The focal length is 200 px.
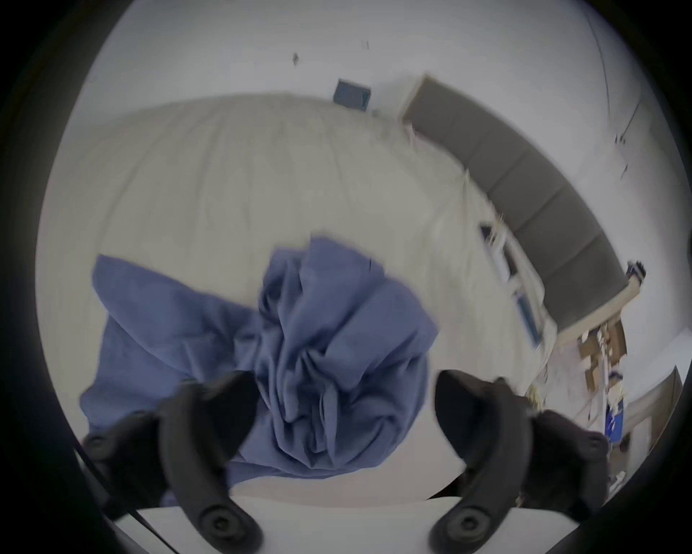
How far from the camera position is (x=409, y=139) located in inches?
24.62

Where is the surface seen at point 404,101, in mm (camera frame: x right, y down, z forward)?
(308, -939, 794)

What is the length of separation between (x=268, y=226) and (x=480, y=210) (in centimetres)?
57.5

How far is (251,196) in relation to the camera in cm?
24.7

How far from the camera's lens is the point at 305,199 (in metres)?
0.28

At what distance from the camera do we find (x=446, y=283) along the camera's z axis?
1.006ft

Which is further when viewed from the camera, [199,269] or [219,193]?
[219,193]

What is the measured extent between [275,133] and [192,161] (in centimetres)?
19.3

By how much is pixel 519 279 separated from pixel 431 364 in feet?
1.39

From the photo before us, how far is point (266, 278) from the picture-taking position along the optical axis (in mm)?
190

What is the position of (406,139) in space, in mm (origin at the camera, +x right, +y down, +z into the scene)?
(215, -498, 611)

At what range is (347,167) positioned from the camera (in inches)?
14.25

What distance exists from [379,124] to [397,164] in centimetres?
35.3

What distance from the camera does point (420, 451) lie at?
168 mm

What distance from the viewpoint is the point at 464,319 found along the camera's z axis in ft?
0.93

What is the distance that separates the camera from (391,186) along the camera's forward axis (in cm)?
38.2

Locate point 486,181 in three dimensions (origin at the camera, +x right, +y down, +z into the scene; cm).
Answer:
(46.1, -31.5, 52.2)

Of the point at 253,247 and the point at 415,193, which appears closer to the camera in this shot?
the point at 253,247

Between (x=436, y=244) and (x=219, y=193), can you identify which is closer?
(x=219, y=193)

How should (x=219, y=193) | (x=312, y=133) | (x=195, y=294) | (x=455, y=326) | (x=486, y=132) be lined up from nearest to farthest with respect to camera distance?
(x=195, y=294), (x=219, y=193), (x=455, y=326), (x=312, y=133), (x=486, y=132)

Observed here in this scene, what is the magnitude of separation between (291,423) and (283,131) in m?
0.52

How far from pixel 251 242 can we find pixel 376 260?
0.16 meters

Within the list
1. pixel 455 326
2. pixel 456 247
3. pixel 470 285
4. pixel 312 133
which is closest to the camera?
pixel 455 326
